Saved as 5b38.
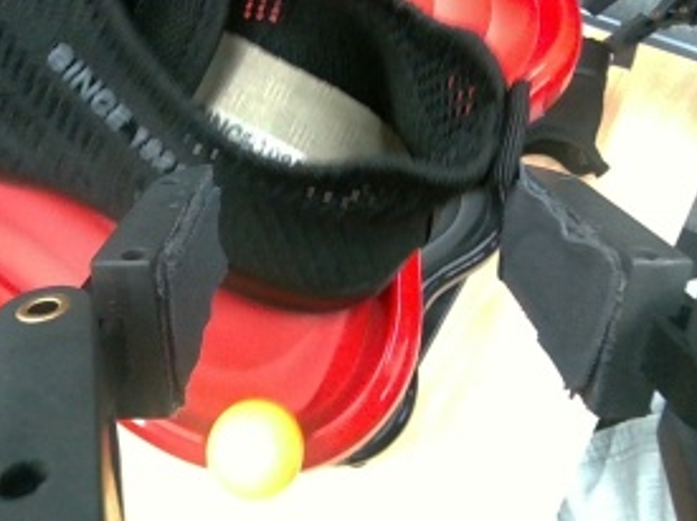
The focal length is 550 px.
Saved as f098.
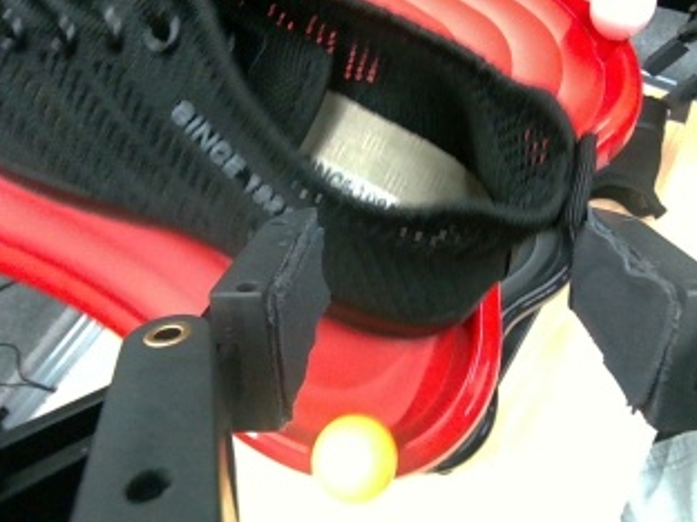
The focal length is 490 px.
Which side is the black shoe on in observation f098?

left

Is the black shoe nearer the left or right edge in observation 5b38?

left

